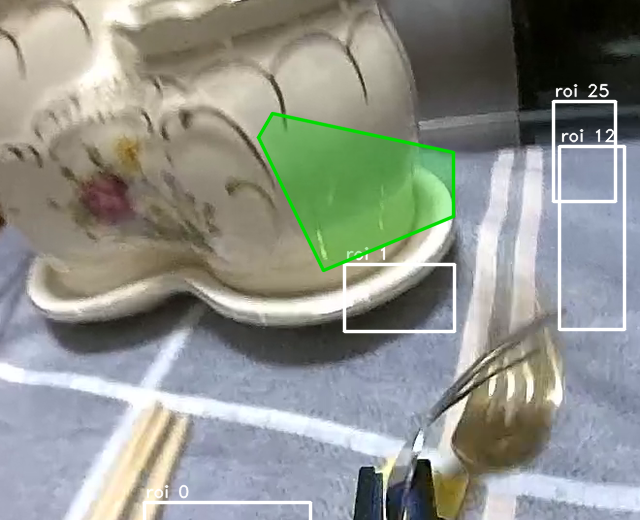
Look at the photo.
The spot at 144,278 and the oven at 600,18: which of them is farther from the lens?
From the camera's viewpoint, the farther of the spot at 144,278 and the oven at 600,18 is the oven at 600,18.
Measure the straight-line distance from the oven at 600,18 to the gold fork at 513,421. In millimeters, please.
The oven at 600,18 and the gold fork at 513,421 sit about 436 mm from each other.
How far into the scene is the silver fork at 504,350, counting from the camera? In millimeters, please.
The estimated depth of the silver fork at 504,350 from the camera is 180 mm.
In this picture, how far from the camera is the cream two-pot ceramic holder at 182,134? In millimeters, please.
The camera's distance to the cream two-pot ceramic holder at 182,134 comes out to 158 mm.
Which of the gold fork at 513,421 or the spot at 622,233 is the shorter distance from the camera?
Weighing the gold fork at 513,421 against the spot at 622,233 for camera distance, the nearer is the gold fork at 513,421.
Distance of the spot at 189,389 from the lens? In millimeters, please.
In camera coordinates, the spot at 189,389 has a depth of 202 mm.
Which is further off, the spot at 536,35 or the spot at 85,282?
Of the spot at 536,35 and the spot at 85,282, the more distant from the viewpoint is the spot at 536,35.
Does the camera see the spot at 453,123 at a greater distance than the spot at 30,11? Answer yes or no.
Yes
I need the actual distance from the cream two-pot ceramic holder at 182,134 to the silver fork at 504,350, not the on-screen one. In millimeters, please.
The actual distance between the cream two-pot ceramic holder at 182,134 and the silver fork at 504,350 is close to 116 mm.
